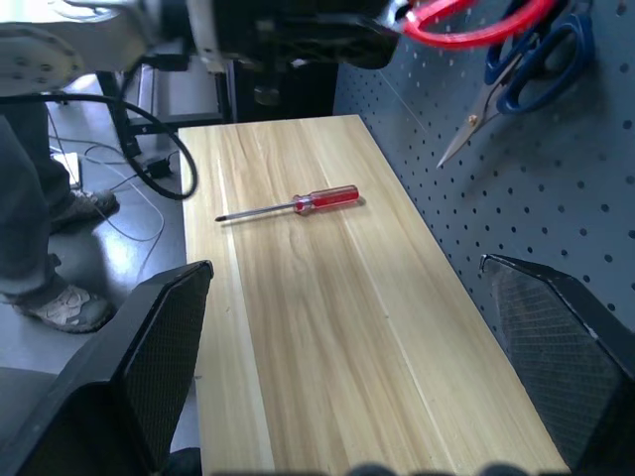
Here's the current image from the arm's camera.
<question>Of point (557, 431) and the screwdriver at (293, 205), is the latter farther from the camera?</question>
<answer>Yes</answer>
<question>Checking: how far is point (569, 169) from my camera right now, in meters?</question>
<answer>0.269 meters or so.</answer>
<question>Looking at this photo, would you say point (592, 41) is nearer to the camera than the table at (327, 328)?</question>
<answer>Yes</answer>
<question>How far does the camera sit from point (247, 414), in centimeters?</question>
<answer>32.1 centimeters or so.</answer>
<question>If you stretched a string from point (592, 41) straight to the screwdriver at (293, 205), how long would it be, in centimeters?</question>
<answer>31.4 centimeters or so.</answer>
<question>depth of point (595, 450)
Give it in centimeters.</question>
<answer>6.4 centimeters or so.</answer>
